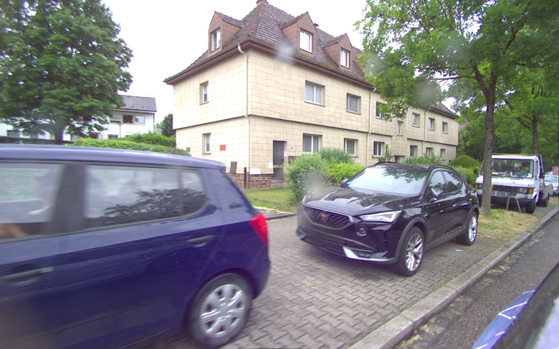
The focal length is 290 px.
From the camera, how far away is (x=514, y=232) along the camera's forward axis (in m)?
7.00

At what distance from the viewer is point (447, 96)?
10.9 metres

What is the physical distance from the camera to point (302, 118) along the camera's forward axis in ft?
48.3

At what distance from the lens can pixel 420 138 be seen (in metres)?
25.0

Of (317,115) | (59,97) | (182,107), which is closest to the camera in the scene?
(317,115)

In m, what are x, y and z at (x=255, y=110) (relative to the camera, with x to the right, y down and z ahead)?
(-0.88, -2.59, 12.70)

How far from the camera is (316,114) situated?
50.6ft

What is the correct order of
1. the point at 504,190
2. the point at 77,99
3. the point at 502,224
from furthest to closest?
the point at 77,99, the point at 504,190, the point at 502,224

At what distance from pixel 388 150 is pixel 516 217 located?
42.5 ft

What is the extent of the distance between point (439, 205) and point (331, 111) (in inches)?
492

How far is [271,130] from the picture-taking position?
1357cm

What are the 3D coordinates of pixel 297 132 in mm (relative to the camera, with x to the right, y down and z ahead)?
(1114, -1884, 14736)

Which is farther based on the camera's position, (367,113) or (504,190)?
(367,113)

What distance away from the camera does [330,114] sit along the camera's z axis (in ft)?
53.5

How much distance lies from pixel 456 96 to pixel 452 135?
77.2ft

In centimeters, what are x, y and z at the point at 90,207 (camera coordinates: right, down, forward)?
(-151, 28, 235)

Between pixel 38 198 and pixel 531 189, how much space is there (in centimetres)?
1377

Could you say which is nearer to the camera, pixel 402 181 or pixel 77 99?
pixel 402 181

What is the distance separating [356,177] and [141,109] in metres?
38.4

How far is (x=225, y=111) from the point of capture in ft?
45.8

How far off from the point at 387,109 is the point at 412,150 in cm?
1672

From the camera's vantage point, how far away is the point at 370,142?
19.5 meters

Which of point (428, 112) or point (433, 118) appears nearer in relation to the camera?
point (428, 112)
